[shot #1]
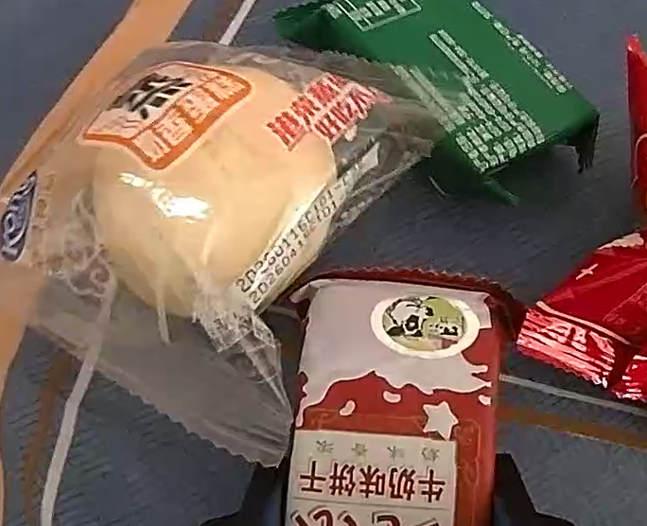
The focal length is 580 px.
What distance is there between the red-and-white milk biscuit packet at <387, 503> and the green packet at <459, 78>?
My estimate is 9.9 cm.
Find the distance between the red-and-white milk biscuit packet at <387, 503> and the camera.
I'd estimate 9.9 cm.
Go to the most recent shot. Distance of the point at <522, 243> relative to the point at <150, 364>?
approx 10.0 cm
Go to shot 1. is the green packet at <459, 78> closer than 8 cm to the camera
No.
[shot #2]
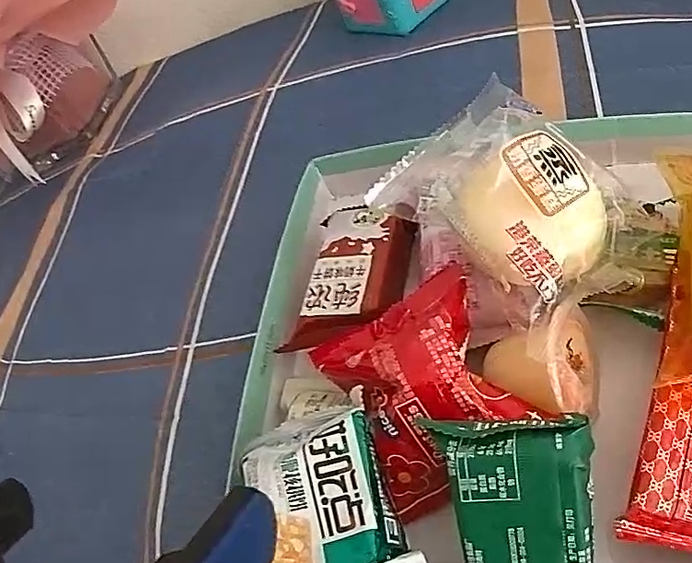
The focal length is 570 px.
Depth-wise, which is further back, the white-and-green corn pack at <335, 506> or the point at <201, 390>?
The point at <201, 390>, it's more distant.
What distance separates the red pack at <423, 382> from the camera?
The depth is 18.7 cm.
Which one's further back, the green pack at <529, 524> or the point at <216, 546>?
My answer is the green pack at <529, 524>.
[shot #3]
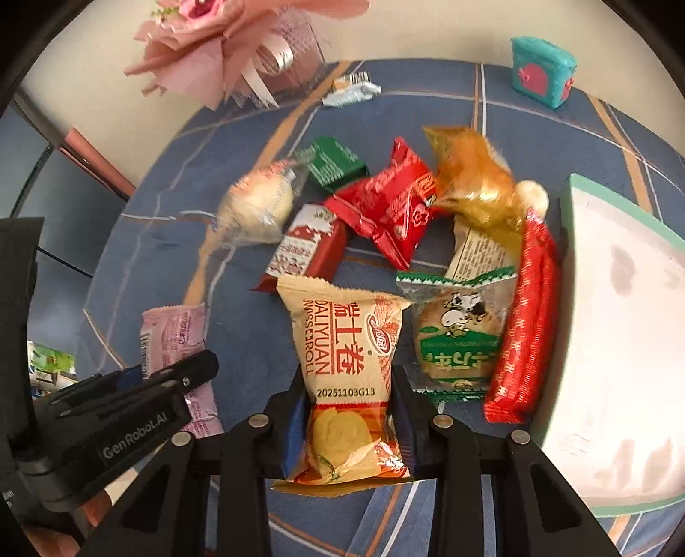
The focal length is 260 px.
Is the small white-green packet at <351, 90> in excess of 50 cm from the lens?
No.
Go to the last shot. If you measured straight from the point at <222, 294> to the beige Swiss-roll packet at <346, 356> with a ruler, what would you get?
I'd say 16.6 cm.
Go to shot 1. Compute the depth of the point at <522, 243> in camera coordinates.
The point at <522, 243> sits about 14.6 cm away.
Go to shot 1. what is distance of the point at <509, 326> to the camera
11.8 cm.
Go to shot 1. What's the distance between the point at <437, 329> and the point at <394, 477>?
That's roughly 3.0 cm.
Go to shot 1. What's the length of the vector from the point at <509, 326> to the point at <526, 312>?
Roughly 0.6 cm.
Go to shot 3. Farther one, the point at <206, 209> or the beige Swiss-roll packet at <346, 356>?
My answer is the point at <206, 209>.
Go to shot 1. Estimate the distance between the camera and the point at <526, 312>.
Around 12.1 cm.
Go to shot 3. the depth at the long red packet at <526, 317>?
Maybe 11.4 cm.
